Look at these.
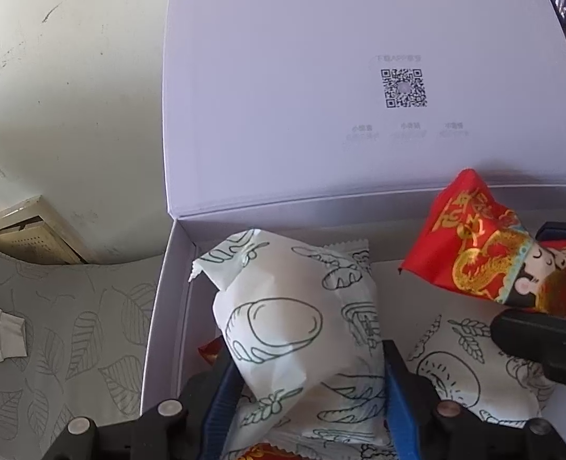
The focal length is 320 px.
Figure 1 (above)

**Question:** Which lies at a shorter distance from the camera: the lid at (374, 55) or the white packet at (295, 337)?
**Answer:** That would be the white packet.

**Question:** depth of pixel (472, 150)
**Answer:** It's about 122 mm away.

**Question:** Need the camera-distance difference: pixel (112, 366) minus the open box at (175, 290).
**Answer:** by 331 mm

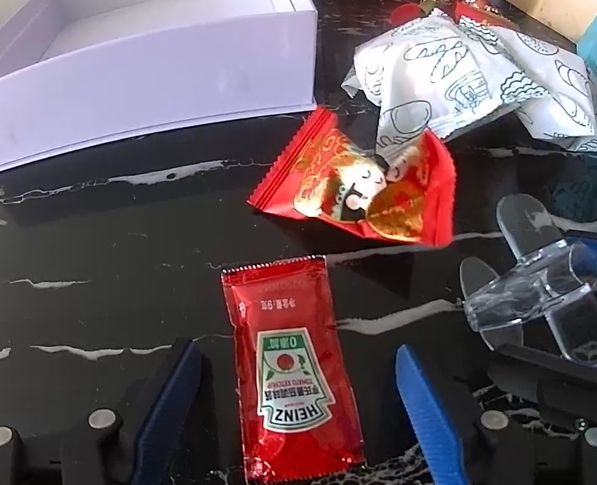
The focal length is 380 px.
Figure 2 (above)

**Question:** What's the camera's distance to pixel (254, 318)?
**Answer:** It's 125 mm away.

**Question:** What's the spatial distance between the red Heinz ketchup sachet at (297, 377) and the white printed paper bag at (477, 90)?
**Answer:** It comes to 140 mm.

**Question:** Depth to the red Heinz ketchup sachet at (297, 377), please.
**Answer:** It's about 113 mm away.

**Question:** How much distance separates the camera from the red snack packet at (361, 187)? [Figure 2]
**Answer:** Close to 135 mm.

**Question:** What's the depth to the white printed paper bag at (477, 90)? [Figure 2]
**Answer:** The white printed paper bag at (477, 90) sits about 144 mm away.

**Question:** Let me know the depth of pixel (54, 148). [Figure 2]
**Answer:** That's 176 mm.

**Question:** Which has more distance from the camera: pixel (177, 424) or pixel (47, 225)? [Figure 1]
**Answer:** Pixel (47, 225), by depth.

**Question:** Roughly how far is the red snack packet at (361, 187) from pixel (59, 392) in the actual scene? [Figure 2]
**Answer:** The distance is about 139 mm.

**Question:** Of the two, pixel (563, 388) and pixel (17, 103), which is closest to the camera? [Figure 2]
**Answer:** It looks like pixel (563, 388) is nearer.

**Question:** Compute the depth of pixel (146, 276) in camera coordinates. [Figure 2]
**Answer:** It's 141 mm away.

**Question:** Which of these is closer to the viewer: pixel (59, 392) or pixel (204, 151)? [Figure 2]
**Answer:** Looks like pixel (59, 392).

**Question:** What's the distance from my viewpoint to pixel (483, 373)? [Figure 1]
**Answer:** Its depth is about 85 mm.

